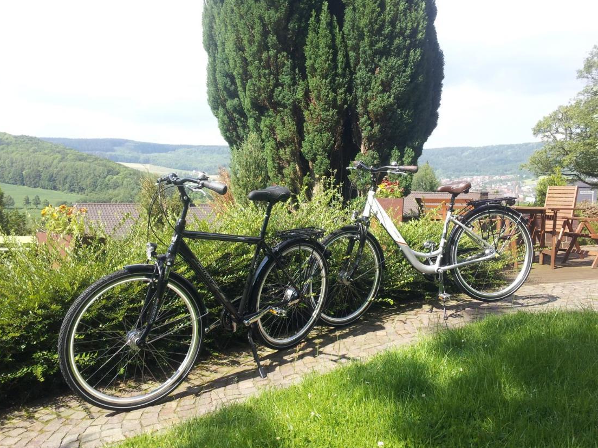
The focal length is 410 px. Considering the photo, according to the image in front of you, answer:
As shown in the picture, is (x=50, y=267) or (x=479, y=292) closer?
(x=50, y=267)

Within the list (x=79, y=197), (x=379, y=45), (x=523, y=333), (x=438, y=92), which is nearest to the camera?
(x=523, y=333)

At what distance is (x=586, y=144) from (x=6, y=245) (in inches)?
1657

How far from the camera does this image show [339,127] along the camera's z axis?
33.2 ft

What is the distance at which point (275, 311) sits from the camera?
2979 mm

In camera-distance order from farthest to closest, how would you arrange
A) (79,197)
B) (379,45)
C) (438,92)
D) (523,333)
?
(79,197)
(438,92)
(379,45)
(523,333)

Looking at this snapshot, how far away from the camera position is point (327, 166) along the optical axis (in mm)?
10082

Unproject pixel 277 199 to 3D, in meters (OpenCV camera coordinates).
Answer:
(-0.15, -0.17, 2.91)

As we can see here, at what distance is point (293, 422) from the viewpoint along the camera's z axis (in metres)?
1.97

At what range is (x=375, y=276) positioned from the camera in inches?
149

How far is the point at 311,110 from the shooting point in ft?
32.7

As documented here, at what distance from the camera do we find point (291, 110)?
10292 mm

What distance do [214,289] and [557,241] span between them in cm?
649

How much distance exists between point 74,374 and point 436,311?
3027 millimetres

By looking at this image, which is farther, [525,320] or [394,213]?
[394,213]

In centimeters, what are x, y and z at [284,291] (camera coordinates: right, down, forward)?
(-11, 52, 316)

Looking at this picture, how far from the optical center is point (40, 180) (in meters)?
67.3

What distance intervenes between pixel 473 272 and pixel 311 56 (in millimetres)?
7156

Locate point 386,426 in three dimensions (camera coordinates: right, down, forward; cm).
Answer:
(40, 93, 186)

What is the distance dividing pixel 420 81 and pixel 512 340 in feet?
27.3

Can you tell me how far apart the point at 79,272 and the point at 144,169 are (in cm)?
1410

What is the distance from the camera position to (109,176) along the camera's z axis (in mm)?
58662

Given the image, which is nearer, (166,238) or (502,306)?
(166,238)
